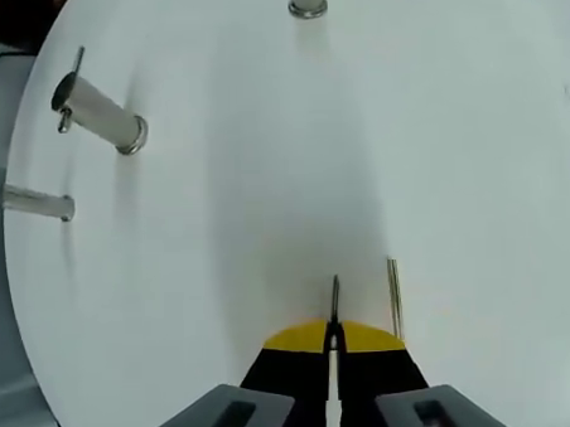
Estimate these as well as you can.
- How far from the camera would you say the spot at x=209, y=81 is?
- 0.140 m
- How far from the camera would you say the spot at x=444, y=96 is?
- 0.126 m
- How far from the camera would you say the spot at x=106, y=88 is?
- 0.150 m
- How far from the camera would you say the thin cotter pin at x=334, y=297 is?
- 0.123 m
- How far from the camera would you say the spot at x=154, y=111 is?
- 0.142 m
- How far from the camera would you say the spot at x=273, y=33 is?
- 0.140 m
